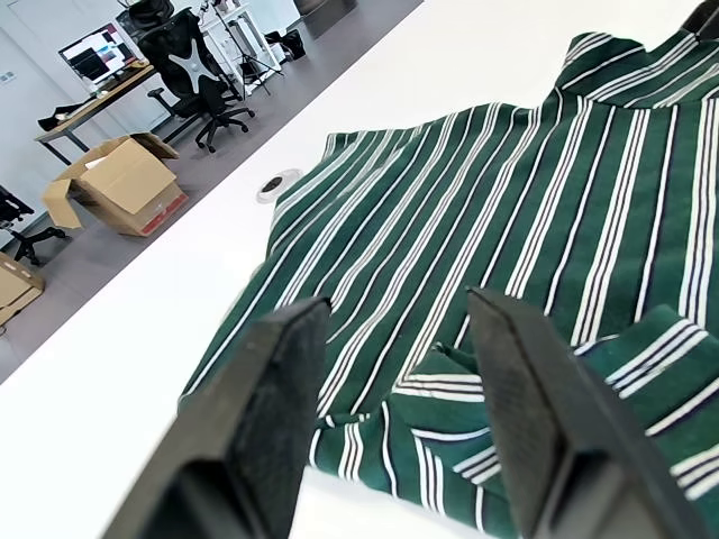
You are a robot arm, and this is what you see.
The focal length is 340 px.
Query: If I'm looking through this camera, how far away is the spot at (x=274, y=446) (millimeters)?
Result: 62 millimeters
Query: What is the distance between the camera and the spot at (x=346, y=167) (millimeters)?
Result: 360 millimeters
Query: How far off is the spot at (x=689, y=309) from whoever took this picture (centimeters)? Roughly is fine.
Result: 15 centimeters
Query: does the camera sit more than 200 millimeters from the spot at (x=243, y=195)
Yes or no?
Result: yes
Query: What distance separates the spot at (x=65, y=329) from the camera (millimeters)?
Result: 353 millimeters
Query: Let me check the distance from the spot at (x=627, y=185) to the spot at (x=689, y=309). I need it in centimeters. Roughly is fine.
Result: 9 centimeters
